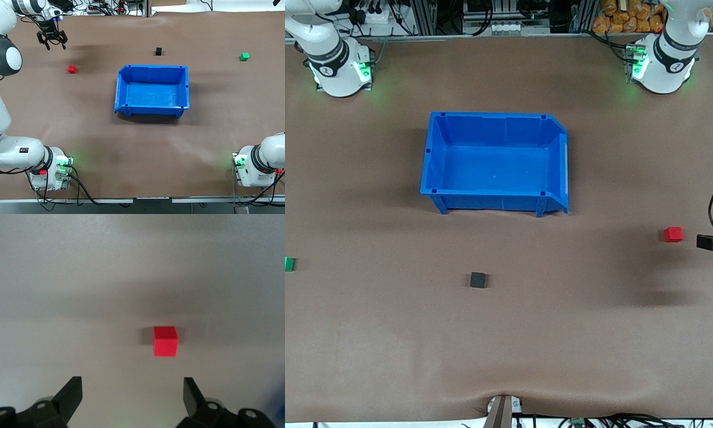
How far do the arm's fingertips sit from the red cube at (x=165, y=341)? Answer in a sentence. It's 11.1 cm.
